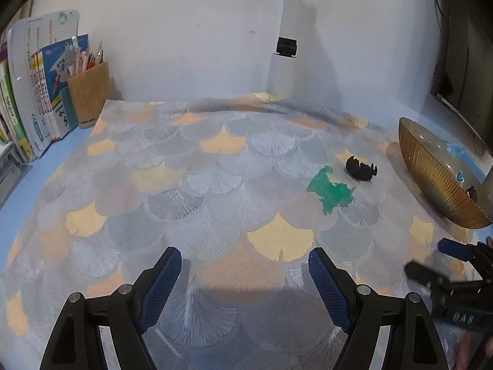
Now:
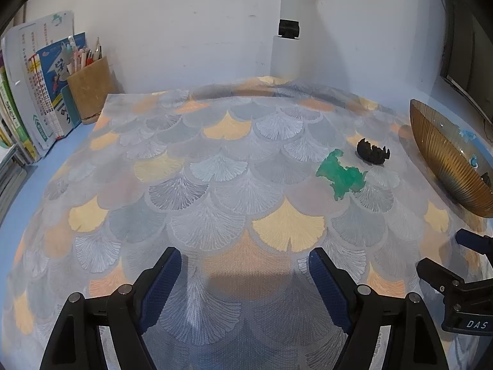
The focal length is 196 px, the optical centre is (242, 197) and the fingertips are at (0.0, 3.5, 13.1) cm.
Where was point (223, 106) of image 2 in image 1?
[219, 121]
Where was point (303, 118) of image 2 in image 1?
[296, 136]
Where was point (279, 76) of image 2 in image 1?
[274, 93]
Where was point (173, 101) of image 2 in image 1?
[170, 112]
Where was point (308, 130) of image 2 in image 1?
[300, 147]
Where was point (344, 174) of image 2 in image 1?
[333, 190]
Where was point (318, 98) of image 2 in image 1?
[310, 115]
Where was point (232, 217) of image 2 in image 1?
[228, 229]
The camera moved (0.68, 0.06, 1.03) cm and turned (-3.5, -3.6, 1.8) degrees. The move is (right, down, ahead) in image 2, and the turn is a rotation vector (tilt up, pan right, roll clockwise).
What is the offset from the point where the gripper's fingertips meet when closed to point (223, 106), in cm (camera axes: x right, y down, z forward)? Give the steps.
Match in image 1: (219, 121)
Lens distortion: small
Without the rotation = (219, 121) rotated by (3.5, 3.6, -1.8) degrees = (228, 108)
Parallax in x = 228 - 223 = 5 px, too small to triangulate
Estimated depth ≈ 25.0 cm
Right of the camera ≈ -2.7 cm
Down from the camera ≈ -12.5 cm
From the fingertips = (right, down, depth) - fingertips = (-2.7, -12.5, 25.0) - (0.0, 3.5, 13.1) = (-2.7, -16.0, 11.9) cm
Would closing now pinch that exact spot? no
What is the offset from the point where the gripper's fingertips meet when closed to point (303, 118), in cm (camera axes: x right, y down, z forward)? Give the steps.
Match in image 1: (296, 136)
Lens distortion: small
Without the rotation = (296, 136) rotated by (3.5, 3.6, -1.8) degrees = (309, 119)
Parallax in x = 309 - 303 = 6 px, too small to triangulate
Estimated depth ≈ 22.5 cm
Right of the camera ≈ 7.7 cm
Down from the camera ≈ -9.9 cm
From the fingertips = (right, down, depth) - fingertips = (7.7, -9.9, 22.5) - (0.0, 3.5, 13.1) = (7.7, -13.4, 9.4) cm
Would closing now pinch that exact spot? no
